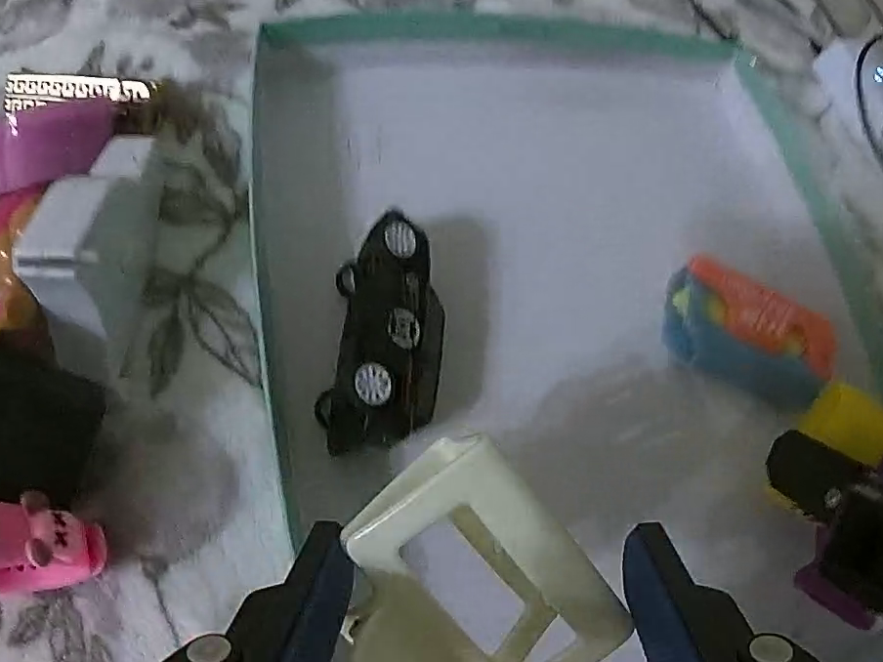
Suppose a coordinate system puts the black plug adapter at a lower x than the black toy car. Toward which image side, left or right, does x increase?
Right.
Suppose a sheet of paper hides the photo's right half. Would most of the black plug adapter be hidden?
No.
